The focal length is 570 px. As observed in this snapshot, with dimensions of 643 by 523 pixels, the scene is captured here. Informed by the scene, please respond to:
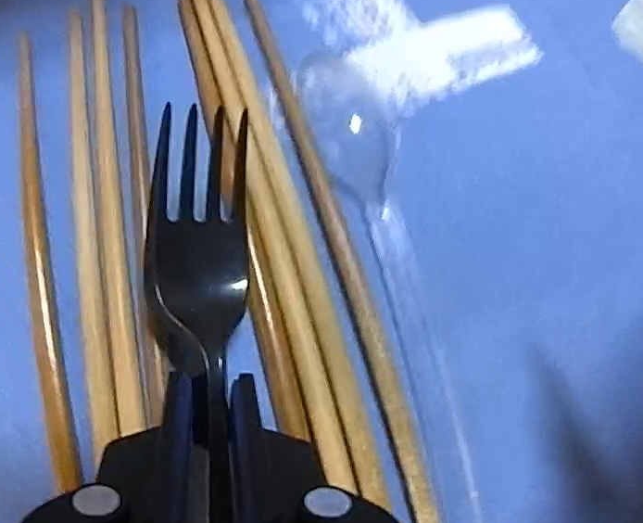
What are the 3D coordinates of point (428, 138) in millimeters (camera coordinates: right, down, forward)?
(36, -40, 185)

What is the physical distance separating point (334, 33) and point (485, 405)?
0.432 ft

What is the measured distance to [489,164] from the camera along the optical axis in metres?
0.19

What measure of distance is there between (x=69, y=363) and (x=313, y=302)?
7.0 centimetres

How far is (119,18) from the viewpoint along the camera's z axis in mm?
172

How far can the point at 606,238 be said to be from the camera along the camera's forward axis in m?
0.19

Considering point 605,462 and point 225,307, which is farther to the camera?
point 605,462

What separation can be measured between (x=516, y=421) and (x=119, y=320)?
124 millimetres

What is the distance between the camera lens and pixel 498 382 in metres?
0.17

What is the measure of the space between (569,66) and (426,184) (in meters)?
0.09

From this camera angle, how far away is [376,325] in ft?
0.53

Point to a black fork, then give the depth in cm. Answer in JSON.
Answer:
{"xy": [198, 249], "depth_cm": 13.4}

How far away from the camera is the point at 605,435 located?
17.6cm

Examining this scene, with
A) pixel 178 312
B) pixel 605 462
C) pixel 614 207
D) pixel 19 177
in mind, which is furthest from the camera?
pixel 614 207

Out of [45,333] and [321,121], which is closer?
[45,333]

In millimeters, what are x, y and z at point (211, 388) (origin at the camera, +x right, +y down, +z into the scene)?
(-24, 29, 124)

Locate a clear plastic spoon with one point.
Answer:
(355, 127)

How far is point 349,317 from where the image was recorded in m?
0.17

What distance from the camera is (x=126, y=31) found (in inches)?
6.72
